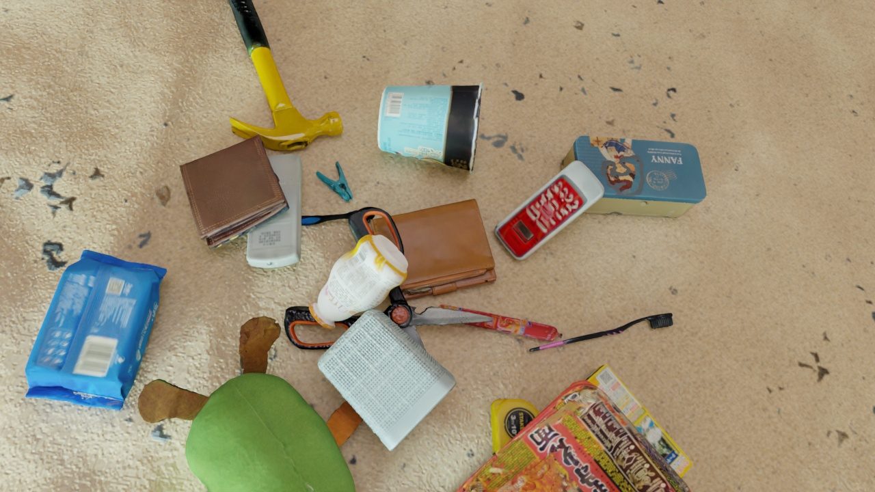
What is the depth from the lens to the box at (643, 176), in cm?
80.8
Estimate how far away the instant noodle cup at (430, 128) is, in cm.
77.3
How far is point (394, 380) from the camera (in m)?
0.585
